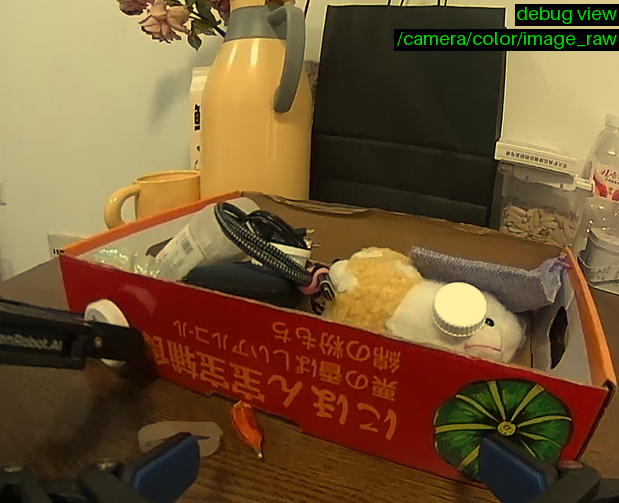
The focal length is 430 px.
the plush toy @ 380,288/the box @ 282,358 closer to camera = the box
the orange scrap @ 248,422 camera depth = 19.7 cm
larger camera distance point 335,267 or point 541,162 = point 541,162
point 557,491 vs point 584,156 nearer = point 557,491
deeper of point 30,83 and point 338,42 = point 30,83
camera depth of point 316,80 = 58.8 cm
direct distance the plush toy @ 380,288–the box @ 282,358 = 7.4 cm
